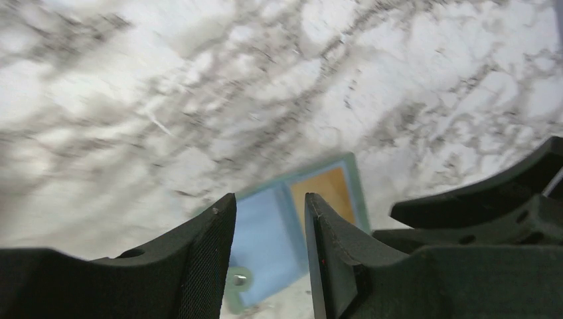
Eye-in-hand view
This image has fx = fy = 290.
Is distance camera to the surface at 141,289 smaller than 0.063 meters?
yes

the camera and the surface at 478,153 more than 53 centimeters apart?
no

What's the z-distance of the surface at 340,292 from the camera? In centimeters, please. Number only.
6.5

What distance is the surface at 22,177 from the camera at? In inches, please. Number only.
7.7

